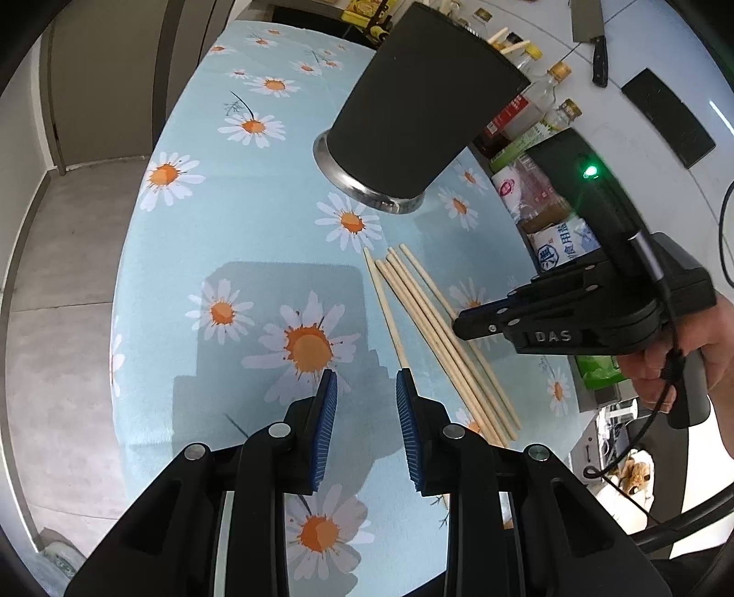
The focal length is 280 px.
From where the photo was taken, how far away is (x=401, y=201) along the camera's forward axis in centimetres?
23.5

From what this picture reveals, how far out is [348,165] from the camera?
0.207m

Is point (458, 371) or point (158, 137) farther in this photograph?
point (158, 137)

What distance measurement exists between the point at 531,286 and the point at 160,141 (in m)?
0.310

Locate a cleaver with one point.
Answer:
(592,32)

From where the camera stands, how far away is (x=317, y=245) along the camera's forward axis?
18.4cm

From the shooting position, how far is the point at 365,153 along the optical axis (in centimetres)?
19.4

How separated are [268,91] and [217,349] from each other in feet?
0.922

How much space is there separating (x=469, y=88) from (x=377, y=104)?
65mm

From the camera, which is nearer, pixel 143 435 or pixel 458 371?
pixel 143 435

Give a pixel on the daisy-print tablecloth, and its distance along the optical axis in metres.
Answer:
(183, 256), 0.137 metres

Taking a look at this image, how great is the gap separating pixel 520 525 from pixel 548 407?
25.3cm

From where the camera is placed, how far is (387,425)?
0.519 ft

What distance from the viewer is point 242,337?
139 millimetres

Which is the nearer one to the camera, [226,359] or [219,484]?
[219,484]

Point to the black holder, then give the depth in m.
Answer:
(413, 115), 0.157 m

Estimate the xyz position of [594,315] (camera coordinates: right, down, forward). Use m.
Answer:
(0.097, 0.003, 0.093)

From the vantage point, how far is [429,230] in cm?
24.9

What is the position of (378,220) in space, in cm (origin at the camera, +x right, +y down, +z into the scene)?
(0.8, -7.0, 22.2)

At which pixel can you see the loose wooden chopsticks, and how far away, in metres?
(426,321), 0.201 metres

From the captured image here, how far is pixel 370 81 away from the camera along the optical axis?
0.508 ft
